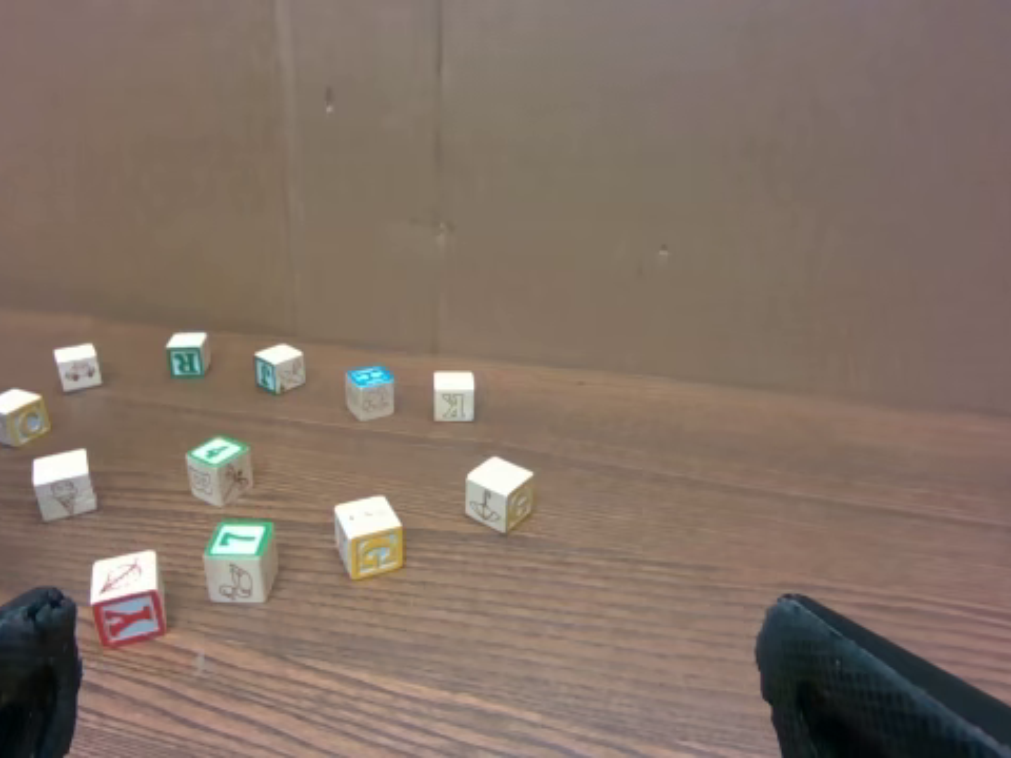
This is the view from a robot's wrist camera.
<question>If you reflected this image in a mirror held along its side edge, would the reflection show the white cube at 498,493 to the right or left of the red-edged block at 129,622?</question>
<answer>left</answer>
<question>To stack the pale cube at 241,550 on top of the white cube at 498,493, which way across the picture must the pale cube at 241,550 be moved, right or left?</question>
<answer>right</answer>
<question>Which thirds line would the pale cube at 241,550 have to cross the centre of the frame to reach: right or left?</question>
<answer>right</answer>
<question>Would swinging the camera right bring the red-edged block at 129,622 closer to the middle of the image?</question>
<answer>no</answer>
